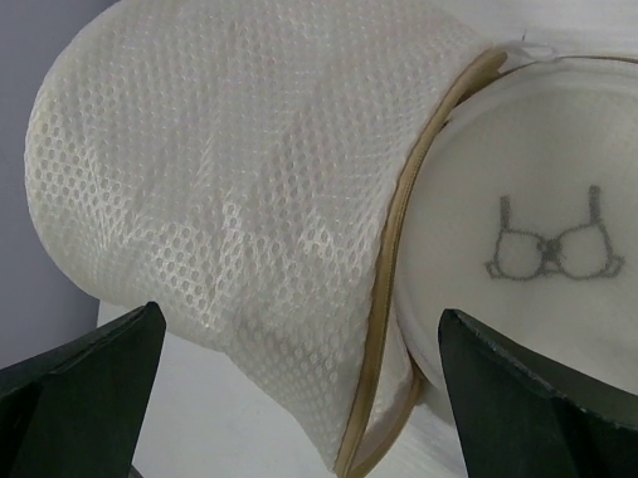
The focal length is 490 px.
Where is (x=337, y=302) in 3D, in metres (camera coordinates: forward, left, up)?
(0.144, -0.006, -0.019)

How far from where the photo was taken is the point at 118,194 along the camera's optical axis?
0.18m

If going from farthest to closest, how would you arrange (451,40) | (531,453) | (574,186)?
(574,186), (451,40), (531,453)

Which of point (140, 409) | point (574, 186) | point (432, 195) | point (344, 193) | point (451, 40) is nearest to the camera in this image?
point (140, 409)

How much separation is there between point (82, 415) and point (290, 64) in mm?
131

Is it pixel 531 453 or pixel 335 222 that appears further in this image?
pixel 335 222

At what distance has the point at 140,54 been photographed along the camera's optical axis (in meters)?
0.19

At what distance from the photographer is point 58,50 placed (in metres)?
0.46

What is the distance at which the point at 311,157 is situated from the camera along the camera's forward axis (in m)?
0.16

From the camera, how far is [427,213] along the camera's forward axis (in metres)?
0.25

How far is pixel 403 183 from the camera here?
14.5cm

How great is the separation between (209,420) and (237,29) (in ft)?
0.96

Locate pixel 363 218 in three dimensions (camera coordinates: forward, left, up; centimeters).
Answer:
(14.5, -1.3, 0.6)

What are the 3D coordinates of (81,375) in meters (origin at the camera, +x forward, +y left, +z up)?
(0.099, 0.049, -0.028)

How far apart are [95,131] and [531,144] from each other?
181 mm

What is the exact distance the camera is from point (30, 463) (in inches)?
3.23

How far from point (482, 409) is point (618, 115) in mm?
148

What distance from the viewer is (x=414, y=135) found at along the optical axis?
15.2cm

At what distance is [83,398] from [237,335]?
2.37 inches

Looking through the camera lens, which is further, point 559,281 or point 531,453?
point 559,281

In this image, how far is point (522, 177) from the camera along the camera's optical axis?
0.22 m

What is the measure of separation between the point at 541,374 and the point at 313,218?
82 mm

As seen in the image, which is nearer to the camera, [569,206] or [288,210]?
[288,210]
